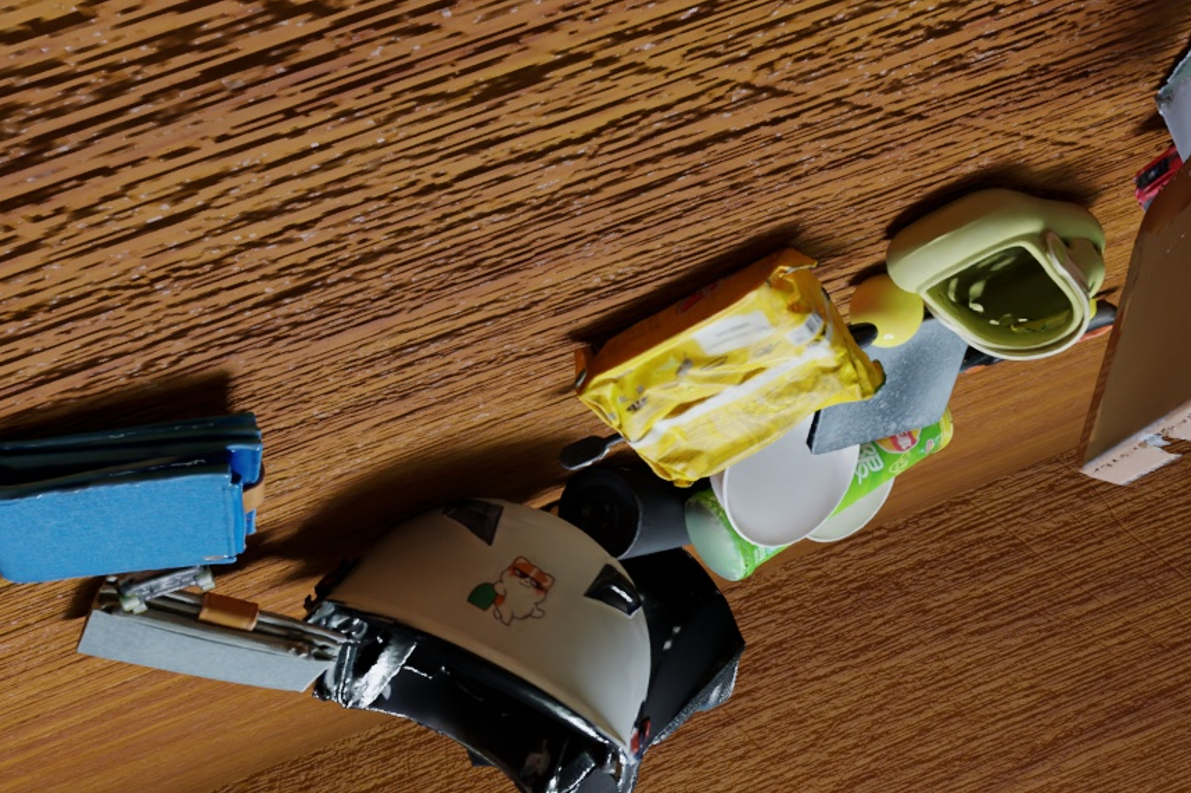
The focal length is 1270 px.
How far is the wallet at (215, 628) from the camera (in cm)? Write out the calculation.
Edge pixels: (98, 593), (353, 642)
True size parallel to the image plane: about 14.9 cm
Apparent size = sqrt((353 - 98)^2 + (642 - 593)^2) = 260 px
Distance from the camera = focal length * true size / apparent size = 1270 * 14.9 / 260 = 72.8 cm
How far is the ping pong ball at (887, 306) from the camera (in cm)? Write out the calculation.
Edge pixels: (854, 289), (917, 331)
True size parallel to the image plane: about 4.1 cm
Apparent size = sqrt((917 - 854)^2 + (331 - 289)^2) = 76 px
Distance from the camera = focal length * true size / apparent size = 1270 * 4.1 / 76 = 68.5 cm
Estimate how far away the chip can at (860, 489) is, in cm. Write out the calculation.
Edge pixels: (690, 543), (953, 432)
True size parallel to the image plane: about 21.7 cm
Apparent size = sqrt((953 - 690)^2 + (543 - 432)^2) = 285 px
Distance from the camera = focal length * true size / apparent size = 1270 * 21.7 / 285 = 96.7 cm
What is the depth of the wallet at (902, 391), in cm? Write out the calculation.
Edge pixels: (810, 428), (967, 352)
True size parallel to the image plane: about 11.6 cm
Apparent size = sqrt((967 - 810)^2 + (428 - 352)^2) = 174 px
Distance from the camera = focal length * true size / apparent size = 1270 * 11.6 / 174 = 84.7 cm
